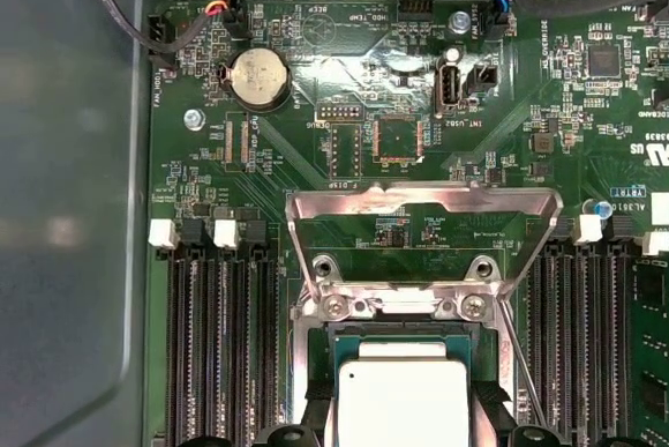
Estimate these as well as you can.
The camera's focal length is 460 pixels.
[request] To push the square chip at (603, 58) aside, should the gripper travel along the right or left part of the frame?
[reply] right
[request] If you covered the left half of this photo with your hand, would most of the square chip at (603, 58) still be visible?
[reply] yes
